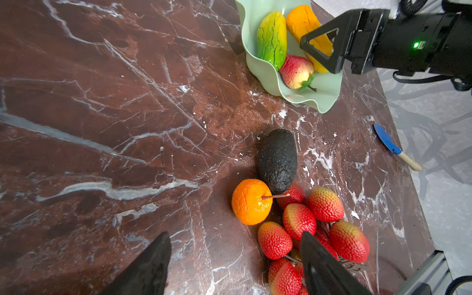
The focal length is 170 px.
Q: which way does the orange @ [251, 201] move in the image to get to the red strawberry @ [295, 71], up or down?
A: up
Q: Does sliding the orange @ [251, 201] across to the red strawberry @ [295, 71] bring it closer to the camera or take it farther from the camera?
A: farther
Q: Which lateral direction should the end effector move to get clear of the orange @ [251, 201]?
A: left
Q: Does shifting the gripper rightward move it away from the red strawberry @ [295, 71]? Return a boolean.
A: false
